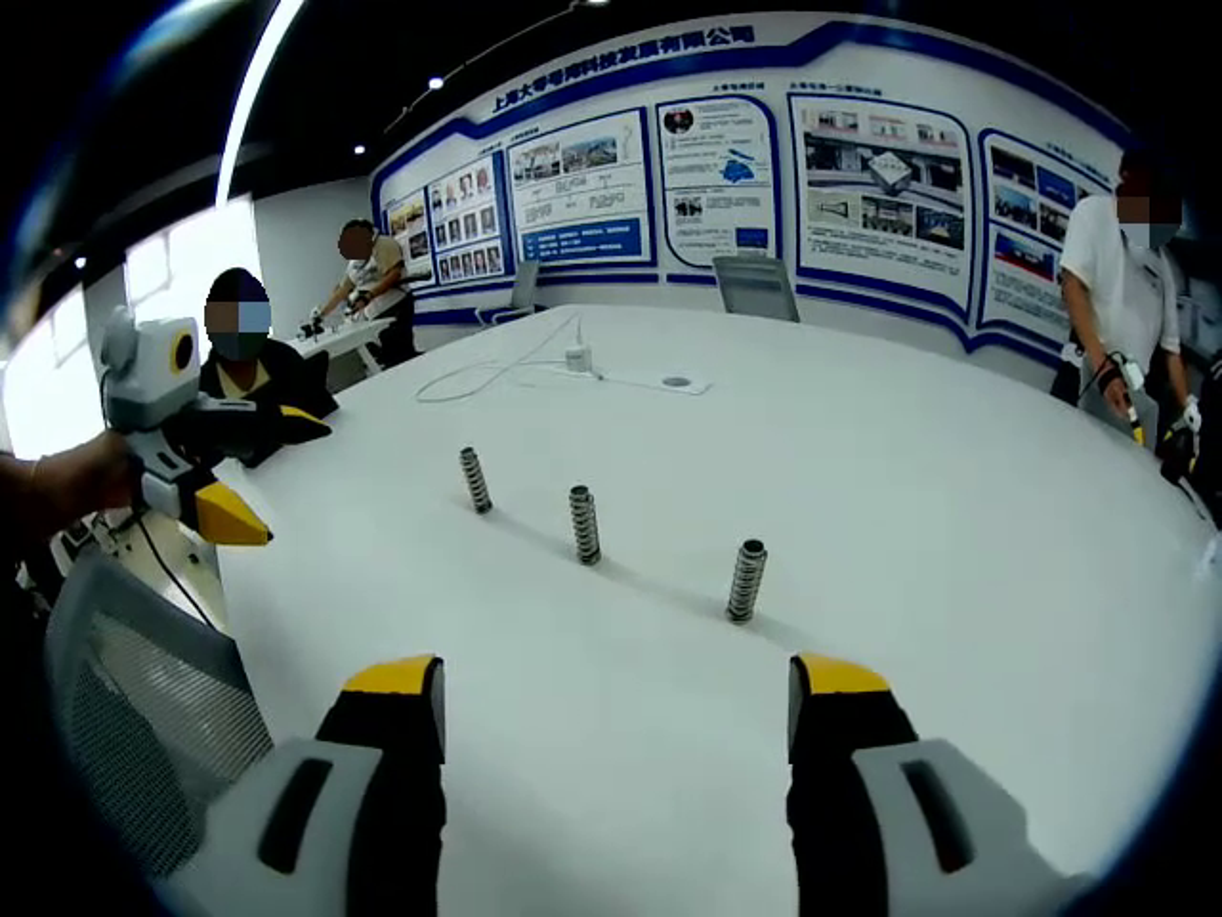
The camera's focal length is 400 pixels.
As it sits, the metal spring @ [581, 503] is 2.1 inches tall.
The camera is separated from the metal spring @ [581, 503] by 9.9 inches.
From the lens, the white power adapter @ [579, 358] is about 23.9 inches away.
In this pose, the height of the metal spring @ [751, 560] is 2.2 inches.
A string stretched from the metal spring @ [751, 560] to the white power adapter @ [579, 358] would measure 19.1 inches.
